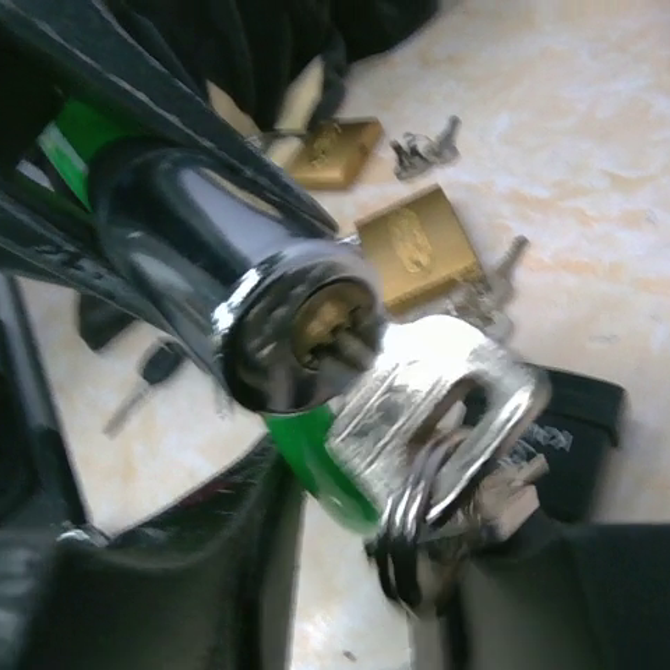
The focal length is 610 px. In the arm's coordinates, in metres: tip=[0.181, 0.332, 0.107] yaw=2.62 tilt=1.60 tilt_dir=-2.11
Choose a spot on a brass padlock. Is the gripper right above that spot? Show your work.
Brass padlock: pixel (330, 161)
Spot straight below the gripper: (356, 422)
Offset right in the picture ≈ -0.051 m
Offset up in the picture ≈ 0.251 m
Picture right, in the arm's axes = (cos(yaw), sin(yaw)) = (cos(2.62), sin(2.62)) = (-0.867, 0.498)
Picture up, in the arm's axes = (-sin(yaw), cos(yaw)) = (-0.498, -0.867)
Move = offset right × picture right + offset up × picture up = -0.051 × (-0.867, 0.498) + 0.251 × (-0.498, -0.867) = (-0.081, -0.243) m
Goal = tip + move = (0.181, 0.332) + (-0.081, -0.243) = (0.100, 0.089) m
Distance to move = √((-0.081)² + (-0.243)²) = 0.256 m
Lined up (within 0.02 m)? 0.256 ≥ 0.02, so no
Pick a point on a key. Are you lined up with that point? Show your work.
Key: pixel (165, 356)
Spot straight below the gripper: (356, 422)
Offset right in the picture ≈ -0.153 m
Offset up in the picture ≈ 0.134 m
Picture right, in the arm's axes = (cos(yaw), sin(yaw)) = (cos(2.62), sin(2.62)) = (-0.867, 0.498)
Picture up, in the arm's axes = (-sin(yaw), cos(yaw)) = (-0.498, -0.867)
Move = offset right × picture right + offset up × picture up = -0.153 × (-0.867, 0.498) + 0.134 × (-0.498, -0.867) = (0.066, -0.192) m
Goal = tip + move = (0.181, 0.332) + (0.066, -0.192) = (0.247, 0.140) m
Distance to move = √(0.066² + (-0.192)²) = 0.203 m
Lined up (within 0.02 m)? 0.203 ≥ 0.02, so no
